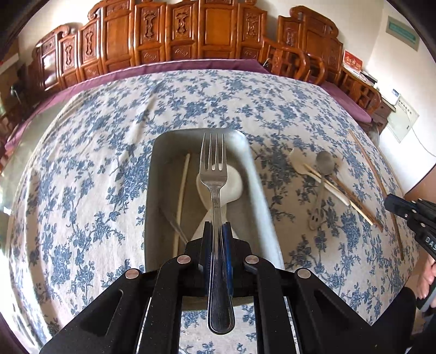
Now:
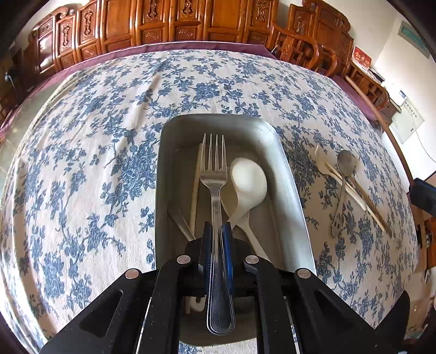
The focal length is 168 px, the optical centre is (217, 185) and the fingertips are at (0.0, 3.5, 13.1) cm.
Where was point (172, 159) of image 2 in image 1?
[162, 169]
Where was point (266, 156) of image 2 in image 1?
[241, 162]
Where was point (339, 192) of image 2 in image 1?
[318, 189]
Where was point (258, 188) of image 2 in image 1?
[232, 189]
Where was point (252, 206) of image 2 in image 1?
[227, 203]
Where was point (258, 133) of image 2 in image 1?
[235, 143]
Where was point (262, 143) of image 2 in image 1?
[238, 152]
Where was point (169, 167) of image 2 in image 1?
[158, 176]
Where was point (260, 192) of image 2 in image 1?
[234, 192]
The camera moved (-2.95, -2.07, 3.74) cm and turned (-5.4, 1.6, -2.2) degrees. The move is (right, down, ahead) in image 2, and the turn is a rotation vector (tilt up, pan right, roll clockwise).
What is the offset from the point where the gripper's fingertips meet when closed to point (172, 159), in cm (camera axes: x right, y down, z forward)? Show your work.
Same point in image 1: (162, 169)
Lens distortion: too large to triangulate
Depth ≈ 18.7 cm
Right of the camera ≈ -5.2 cm
Down from the camera ≈ -3.0 cm
Offset = (right, down, depth) - fingertips = (-5.2, -3.0, 18.7) - (0.0, 3.5, 13.1) = (-5.2, -6.5, 5.6) cm
Between the fingers? no
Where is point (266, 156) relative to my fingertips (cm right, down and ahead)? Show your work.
Same point in image 1: (241, 162)
Lens distortion: too large to triangulate
Depth ≈ 19.5 cm
Right of the camera ≈ 5.9 cm
Down from the camera ≈ -3.5 cm
Offset = (right, down, depth) - fingertips = (5.9, -3.5, 19.5) - (0.0, 3.5, 13.1) = (5.9, -7.0, 6.4) cm
Between the fingers? no
